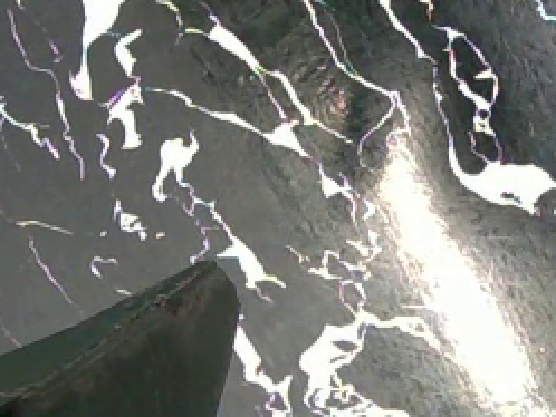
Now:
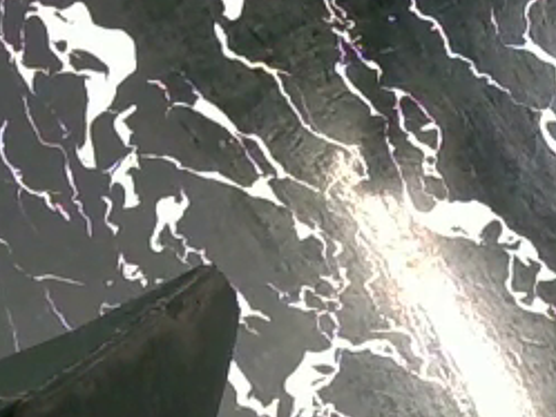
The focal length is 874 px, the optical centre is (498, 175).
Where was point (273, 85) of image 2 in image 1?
[304, 15]
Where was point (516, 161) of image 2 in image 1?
out of view
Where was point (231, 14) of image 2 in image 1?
out of view
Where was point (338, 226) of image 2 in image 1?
[371, 184]
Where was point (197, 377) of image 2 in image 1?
on the gripper
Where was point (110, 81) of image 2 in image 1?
out of view
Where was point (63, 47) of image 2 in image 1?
out of view
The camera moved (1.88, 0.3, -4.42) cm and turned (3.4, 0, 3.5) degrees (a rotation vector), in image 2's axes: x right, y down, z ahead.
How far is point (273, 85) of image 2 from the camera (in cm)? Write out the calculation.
Same point in image 1: (304, 15)
Lens distortion: small
Without the rotation = (304, 15) rotated by (-3.4, 0, -3.5) degrees = (298, 80)
Shift in x = 298 − 273 = 25 px
Pixels from centre = 298 − 498 = -200 px
Depth = (focal length × move right − pixels from centre × move ahead) / shift = (874 × 1.88 − (-200) × (-4.42)) / 25 = (1643.12 − 884) / 25 = 759.12 / 25 = 30.4 cm
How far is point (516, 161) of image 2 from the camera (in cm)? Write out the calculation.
Same point in image 1: out of view, so can't triangulate
Estimated depth ≈ 31.1 cm
